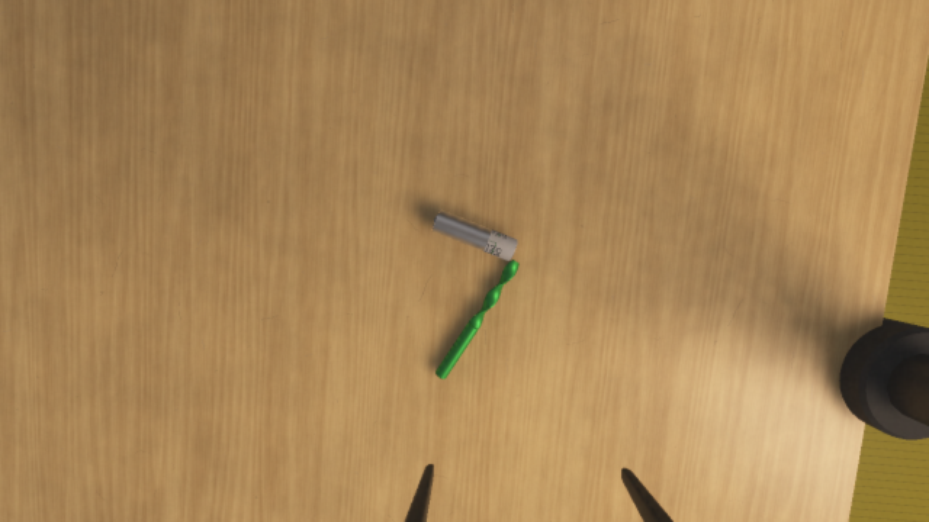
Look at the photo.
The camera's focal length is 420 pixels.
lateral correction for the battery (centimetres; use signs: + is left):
1.7
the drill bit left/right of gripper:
left
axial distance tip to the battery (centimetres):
19.7
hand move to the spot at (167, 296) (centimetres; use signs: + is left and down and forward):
[26.8, -1.5, 21.1]
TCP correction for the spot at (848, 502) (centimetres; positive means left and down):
[-29.8, 15.9]
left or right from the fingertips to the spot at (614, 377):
right
